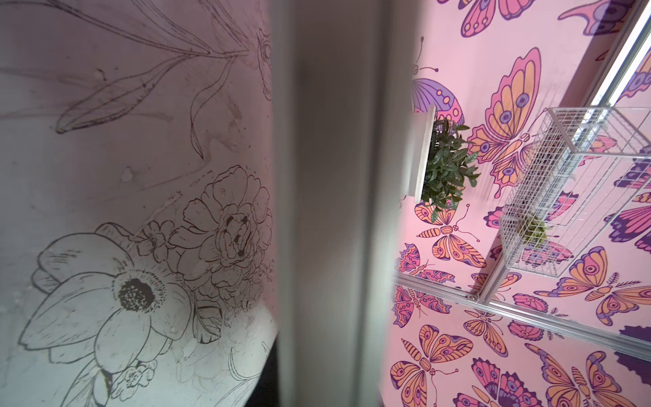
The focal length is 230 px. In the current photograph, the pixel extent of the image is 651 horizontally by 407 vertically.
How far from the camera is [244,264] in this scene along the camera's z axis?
21.2 centimetres

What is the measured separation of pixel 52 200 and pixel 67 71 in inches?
2.01

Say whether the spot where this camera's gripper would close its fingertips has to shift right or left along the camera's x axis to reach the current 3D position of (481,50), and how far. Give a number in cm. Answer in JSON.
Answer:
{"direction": "right", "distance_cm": 30.6}

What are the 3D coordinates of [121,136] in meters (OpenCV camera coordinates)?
(-0.097, -0.030, 0.115)

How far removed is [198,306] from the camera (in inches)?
6.75

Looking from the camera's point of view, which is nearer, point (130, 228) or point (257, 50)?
point (130, 228)

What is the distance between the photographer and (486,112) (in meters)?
0.472

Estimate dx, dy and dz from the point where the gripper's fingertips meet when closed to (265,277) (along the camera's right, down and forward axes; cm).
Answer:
(-5.3, 2.9, 15.1)

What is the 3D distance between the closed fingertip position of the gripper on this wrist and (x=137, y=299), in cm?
10.9

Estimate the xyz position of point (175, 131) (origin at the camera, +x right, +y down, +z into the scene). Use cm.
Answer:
(-8.5, -3.9, 13.9)

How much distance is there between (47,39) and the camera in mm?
89

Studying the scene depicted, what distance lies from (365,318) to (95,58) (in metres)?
0.148

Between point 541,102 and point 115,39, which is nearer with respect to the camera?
point 115,39

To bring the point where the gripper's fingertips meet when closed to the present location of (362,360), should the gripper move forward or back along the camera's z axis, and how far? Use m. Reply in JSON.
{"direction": "back", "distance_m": 0.033}

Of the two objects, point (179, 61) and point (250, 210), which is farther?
point (250, 210)

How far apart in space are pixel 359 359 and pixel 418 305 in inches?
35.51

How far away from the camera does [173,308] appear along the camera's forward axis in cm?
15.3

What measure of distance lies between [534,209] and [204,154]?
66.6 centimetres

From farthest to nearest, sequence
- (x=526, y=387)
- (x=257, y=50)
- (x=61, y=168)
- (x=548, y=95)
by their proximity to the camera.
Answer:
(x=526, y=387), (x=548, y=95), (x=257, y=50), (x=61, y=168)

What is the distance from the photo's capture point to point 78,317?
0.356ft

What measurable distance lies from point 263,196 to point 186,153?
8.8cm

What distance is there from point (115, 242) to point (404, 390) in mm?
829

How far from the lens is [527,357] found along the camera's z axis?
670 millimetres

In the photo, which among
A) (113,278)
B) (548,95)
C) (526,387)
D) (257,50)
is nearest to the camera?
(113,278)

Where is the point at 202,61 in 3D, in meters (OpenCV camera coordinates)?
(-0.073, -0.084, 0.149)

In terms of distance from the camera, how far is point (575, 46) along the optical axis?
36.9 cm

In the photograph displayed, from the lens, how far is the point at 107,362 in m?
0.122
